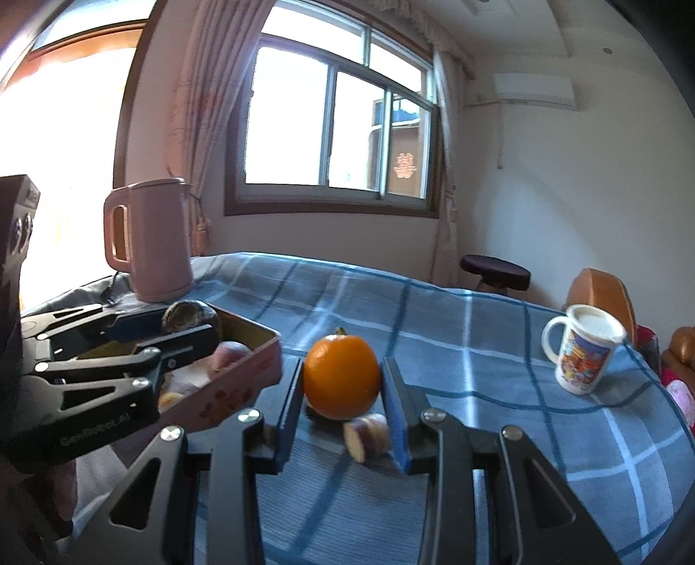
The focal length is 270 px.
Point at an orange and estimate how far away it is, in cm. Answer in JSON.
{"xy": [341, 365], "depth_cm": 10.6}
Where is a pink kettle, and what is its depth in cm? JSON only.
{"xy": [146, 224], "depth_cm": 37.9}
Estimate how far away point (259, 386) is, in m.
0.24
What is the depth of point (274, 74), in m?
1.06
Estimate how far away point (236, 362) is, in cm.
21.3
